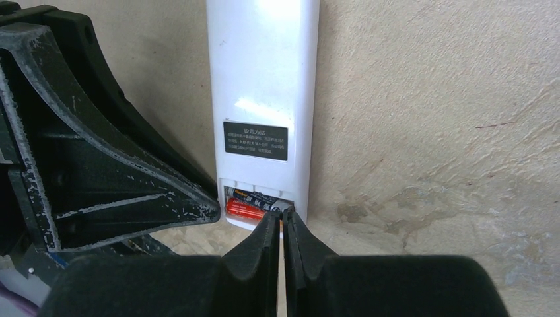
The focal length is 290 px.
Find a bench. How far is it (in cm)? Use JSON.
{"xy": [429, 100], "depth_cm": 12.7}
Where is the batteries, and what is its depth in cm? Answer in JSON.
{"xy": [252, 201], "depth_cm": 16.3}
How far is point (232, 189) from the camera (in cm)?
16.6
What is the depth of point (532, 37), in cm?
10.8
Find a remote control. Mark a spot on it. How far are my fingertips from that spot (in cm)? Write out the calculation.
Where the fingertips would meet: pixel (281, 213), depth: about 14.8 cm
Remote control: pixel (260, 79), depth: about 13.6 cm
Forward = object depth - fingertip depth = 13.6 - 14.8 = -1.2 cm
Right of the fingertips: about -1.0 cm
Down from the fingertips: about -6.6 cm
Distance = sqrt(forward^2 + right^2 + down^2) = sqrt((-1.2)^2 + (-1.0)^2 + (-6.6)^2) = 6.8 cm
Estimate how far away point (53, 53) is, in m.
0.103
